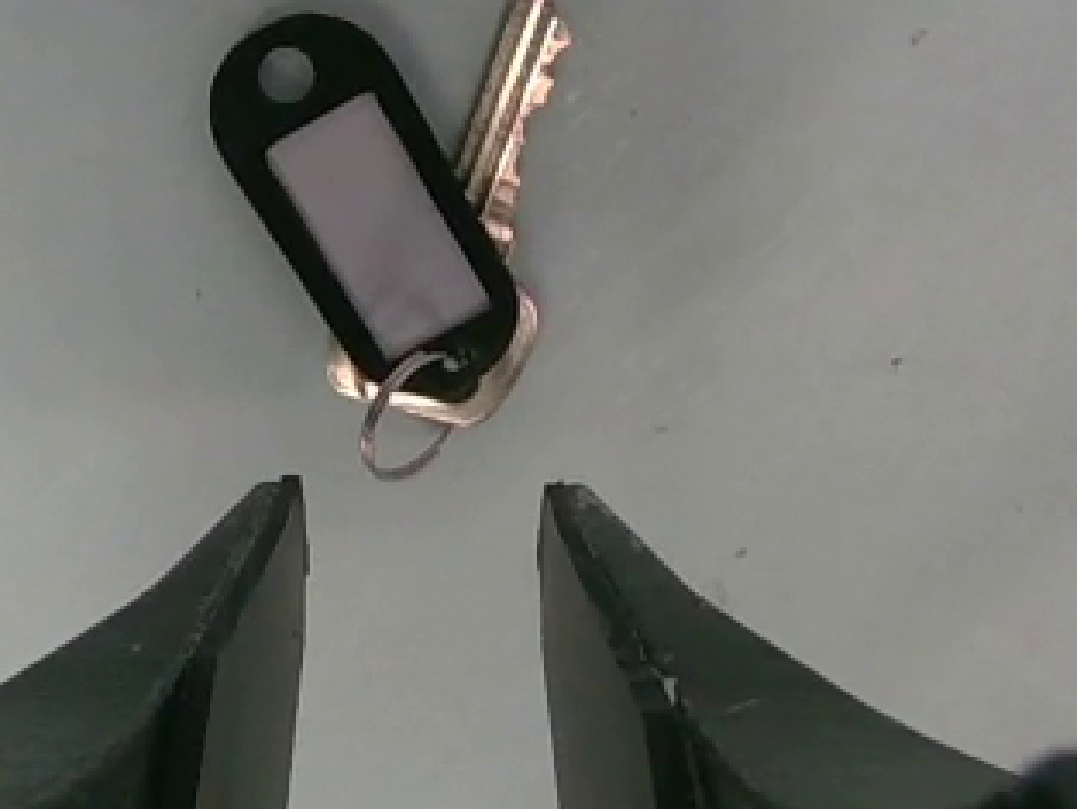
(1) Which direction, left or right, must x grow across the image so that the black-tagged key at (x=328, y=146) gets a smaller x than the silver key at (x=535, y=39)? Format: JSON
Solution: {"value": "right"}
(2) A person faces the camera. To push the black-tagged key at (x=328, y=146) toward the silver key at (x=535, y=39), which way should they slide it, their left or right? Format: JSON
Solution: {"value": "left"}
